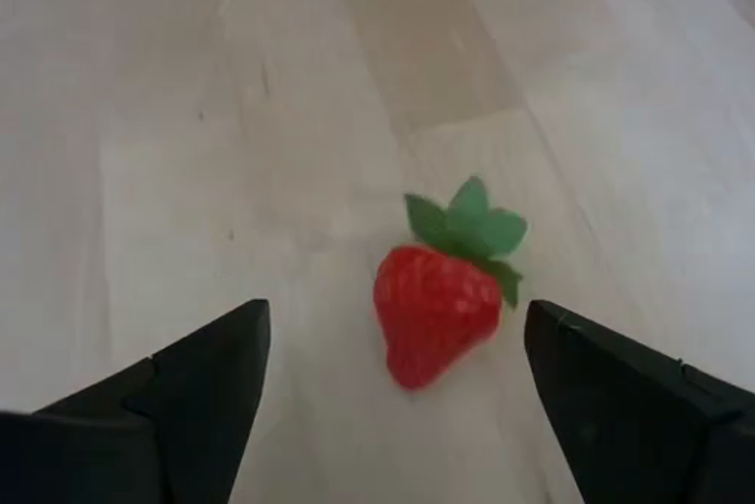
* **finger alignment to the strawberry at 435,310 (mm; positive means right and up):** +7, +4
